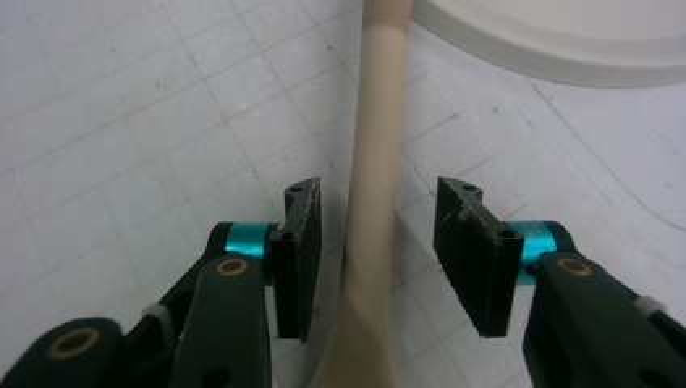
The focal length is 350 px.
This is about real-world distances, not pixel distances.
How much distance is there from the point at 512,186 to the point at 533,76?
4.5 centimetres

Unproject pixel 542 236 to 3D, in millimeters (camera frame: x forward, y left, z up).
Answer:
(73, -41, -9)

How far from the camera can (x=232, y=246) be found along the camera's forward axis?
75 millimetres

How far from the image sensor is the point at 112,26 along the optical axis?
0.136 meters

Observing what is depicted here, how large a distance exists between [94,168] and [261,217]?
6.1 cm

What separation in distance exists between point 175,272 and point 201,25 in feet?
0.310

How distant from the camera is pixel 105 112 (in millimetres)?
126

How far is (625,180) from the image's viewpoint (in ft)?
0.389

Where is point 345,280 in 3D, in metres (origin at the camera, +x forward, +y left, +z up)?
(0.085, -0.001, -0.021)

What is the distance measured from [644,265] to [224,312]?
0.417 feet

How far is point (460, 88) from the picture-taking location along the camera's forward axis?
0.421ft

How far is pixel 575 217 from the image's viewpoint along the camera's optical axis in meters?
0.115

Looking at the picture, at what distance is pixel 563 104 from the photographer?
12.6 centimetres

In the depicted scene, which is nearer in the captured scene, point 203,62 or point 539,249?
point 539,249

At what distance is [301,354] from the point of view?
4.08 inches

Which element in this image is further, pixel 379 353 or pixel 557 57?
pixel 557 57

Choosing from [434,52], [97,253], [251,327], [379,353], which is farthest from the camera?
[434,52]

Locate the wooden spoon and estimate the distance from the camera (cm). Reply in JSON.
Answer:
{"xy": [374, 170], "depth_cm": 10.1}
